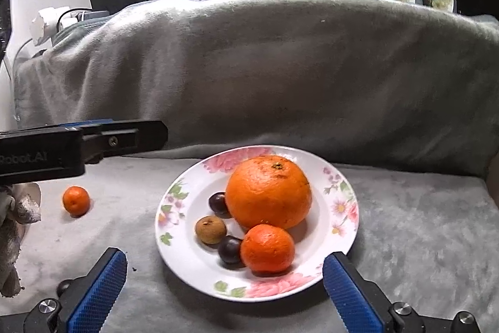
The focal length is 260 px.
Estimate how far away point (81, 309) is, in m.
0.070
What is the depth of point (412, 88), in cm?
20.5
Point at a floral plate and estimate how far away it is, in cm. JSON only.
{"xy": [328, 229], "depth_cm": 20.4}
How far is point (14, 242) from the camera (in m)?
0.126
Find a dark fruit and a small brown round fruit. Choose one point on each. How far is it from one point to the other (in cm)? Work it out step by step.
Dark fruit: at (229, 246), depth ≈ 20.6 cm
Small brown round fruit: at (210, 229), depth ≈ 21.9 cm
Offset across the image ≈ 1.9 cm
Depth offset = 21.9 − 20.6 = 1.3 cm
Distance = √(offset across the image² + depth offset²) = √(1.9² + 1.3²) = 2.3 cm
